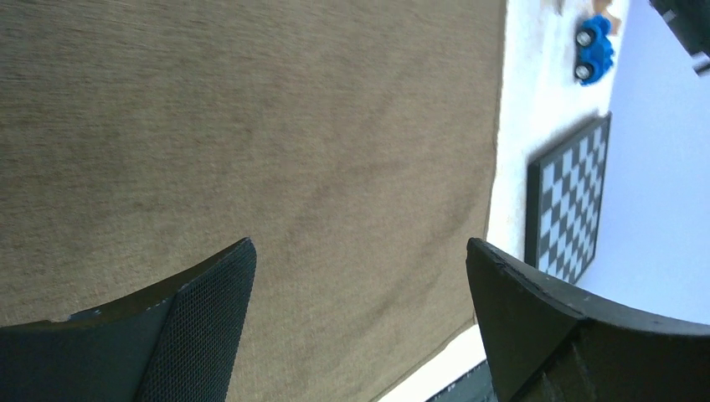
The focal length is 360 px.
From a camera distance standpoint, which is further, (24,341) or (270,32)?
(270,32)

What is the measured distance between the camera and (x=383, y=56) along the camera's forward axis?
10.88 inches

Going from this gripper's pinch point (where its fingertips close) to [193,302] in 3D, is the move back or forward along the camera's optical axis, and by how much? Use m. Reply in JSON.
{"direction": "back", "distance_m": 0.056}

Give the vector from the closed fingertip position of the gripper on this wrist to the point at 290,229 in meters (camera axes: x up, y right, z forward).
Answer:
(-0.001, -0.048, 0.100)

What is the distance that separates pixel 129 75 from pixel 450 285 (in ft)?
1.185

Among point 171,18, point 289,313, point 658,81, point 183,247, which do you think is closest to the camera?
point 171,18

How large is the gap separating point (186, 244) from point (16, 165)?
0.080 metres

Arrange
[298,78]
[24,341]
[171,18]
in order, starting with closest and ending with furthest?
[24,341] < [171,18] < [298,78]

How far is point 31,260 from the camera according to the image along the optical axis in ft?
0.515

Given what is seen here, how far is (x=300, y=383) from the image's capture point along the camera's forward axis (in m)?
0.282

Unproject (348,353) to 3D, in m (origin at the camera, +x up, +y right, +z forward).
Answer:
(-0.133, -0.011, 0.315)

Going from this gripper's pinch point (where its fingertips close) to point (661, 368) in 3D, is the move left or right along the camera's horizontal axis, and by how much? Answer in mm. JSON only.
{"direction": "right", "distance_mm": 45}

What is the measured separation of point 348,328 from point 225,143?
0.188 m

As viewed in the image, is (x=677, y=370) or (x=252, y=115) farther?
(x=252, y=115)

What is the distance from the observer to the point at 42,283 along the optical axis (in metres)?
0.161

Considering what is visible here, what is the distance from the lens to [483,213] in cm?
43.7

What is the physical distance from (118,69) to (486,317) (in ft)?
0.624

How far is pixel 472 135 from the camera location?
0.387m

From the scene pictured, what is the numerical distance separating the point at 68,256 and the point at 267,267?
0.352 ft

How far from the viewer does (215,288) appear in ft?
0.351

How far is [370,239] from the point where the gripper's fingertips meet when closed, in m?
0.158

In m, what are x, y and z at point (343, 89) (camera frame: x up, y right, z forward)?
(0.079, -0.012, 0.257)

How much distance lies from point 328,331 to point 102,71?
229 mm

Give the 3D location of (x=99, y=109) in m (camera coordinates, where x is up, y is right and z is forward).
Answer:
(0.042, -0.120, 0.164)

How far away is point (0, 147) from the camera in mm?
144

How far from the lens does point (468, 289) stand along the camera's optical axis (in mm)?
447

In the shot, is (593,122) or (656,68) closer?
(593,122)
